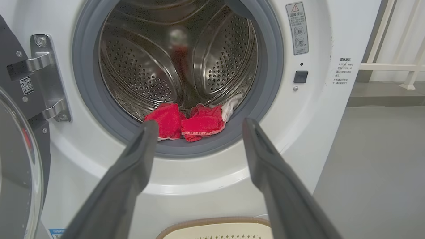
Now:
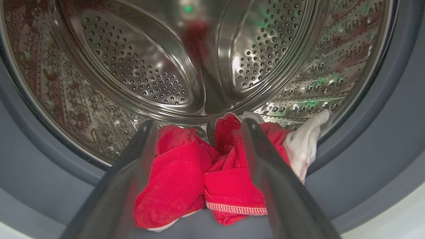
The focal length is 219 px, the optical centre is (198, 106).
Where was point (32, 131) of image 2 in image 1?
[109, 94]
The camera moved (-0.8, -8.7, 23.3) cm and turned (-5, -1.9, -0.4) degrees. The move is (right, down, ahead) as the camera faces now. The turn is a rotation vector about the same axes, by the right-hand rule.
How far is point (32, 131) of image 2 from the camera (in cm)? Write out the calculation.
Same point in image 1: (109, 94)
Lens distortion: small
With the camera's turn undone = (109, 94) rotated by (5, 1.9, 0.4) degrees = (117, 74)
Parallax in x = 117 − 32 = 85 px
Pixels from centre = 117 − 198 = -81 px
Depth = (focal length × move right − pixels from centre × move ahead) / parallax = (219 × (-0.8) − (-81) × 23.3) / 85 = (-175.2 − (-1887.3)) / 85 = 1712.1 / 85 = 20.1 cm
